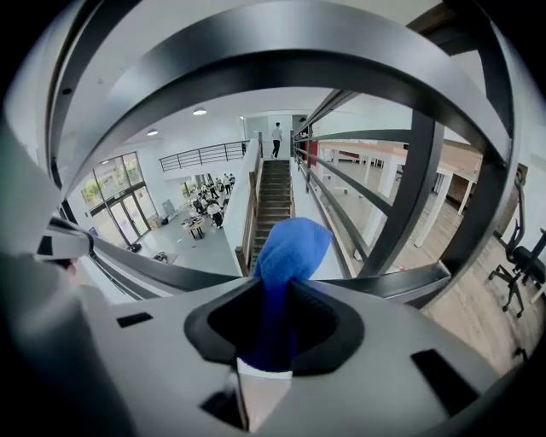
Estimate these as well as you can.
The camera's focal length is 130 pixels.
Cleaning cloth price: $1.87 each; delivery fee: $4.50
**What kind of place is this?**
Inside a building, by a staircase

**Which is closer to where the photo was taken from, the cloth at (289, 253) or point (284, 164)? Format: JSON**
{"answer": "cloth at (289, 253)"}

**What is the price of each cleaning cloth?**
$1.87

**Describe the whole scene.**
A wide fisheye view looks through dark metal railings toward a staircase, with a blue cloth-like item at the gripper in front. A person stands at the top of the stairs, and a group of people is gathered in a bright hall on the left. On the right are white-legged tables and a black office chair on a wood-look floor.

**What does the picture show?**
A gripper with a blue cloth-like item is seen in front of metal railings and a staircase inside a large, bright building.

